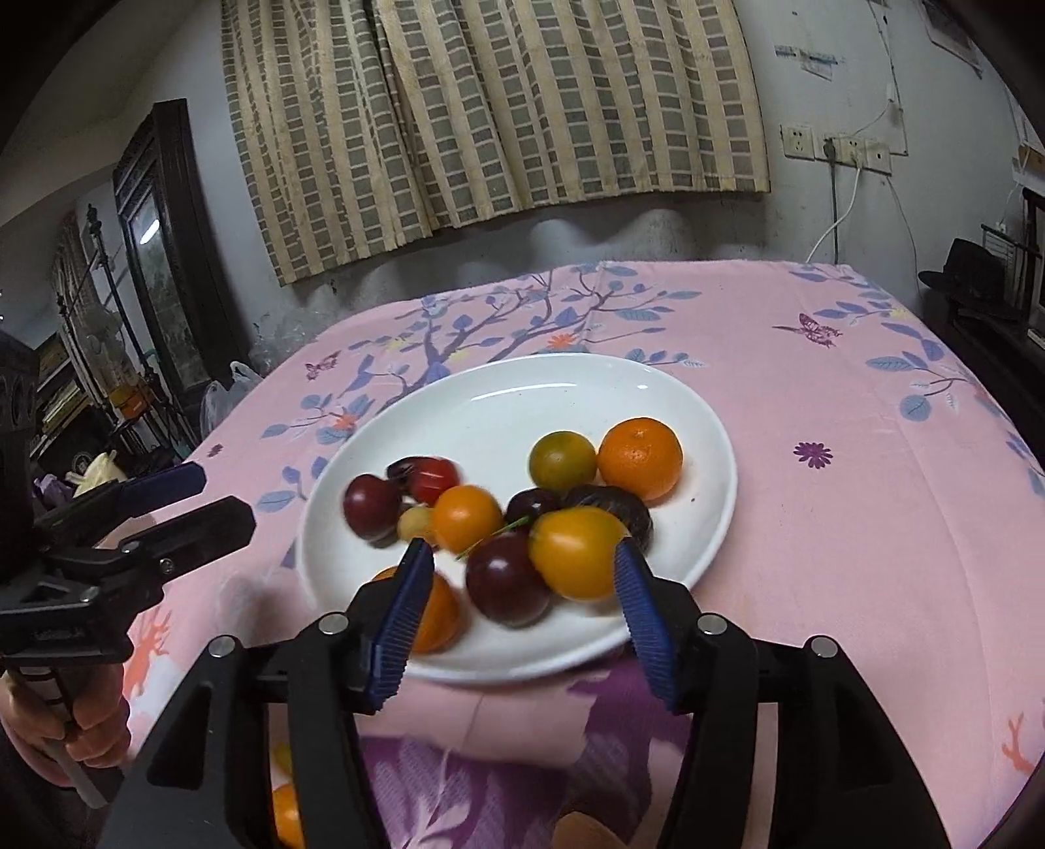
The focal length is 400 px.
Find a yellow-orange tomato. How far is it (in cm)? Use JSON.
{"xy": [575, 552], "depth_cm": 14.4}
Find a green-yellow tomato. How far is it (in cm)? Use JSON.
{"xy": [562, 461], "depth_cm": 20.8}
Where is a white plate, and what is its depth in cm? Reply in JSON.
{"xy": [497, 418], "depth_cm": 30.2}
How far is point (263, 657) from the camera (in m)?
0.065
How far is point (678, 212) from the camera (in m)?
0.801
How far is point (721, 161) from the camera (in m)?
0.615
